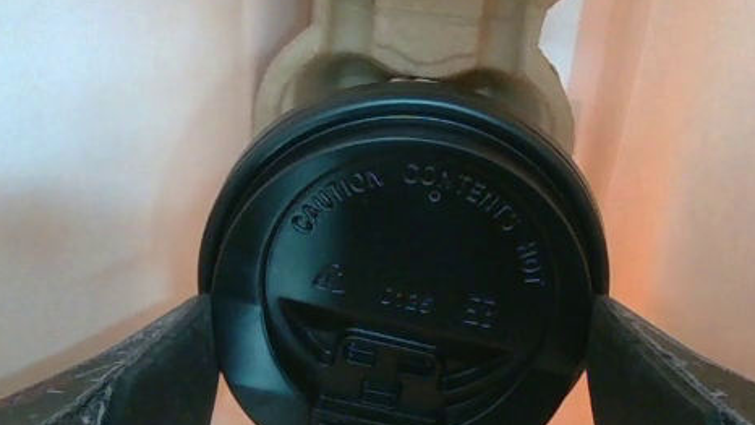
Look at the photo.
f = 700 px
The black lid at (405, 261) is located 1.6 centimeters from the end effector's fingertips.
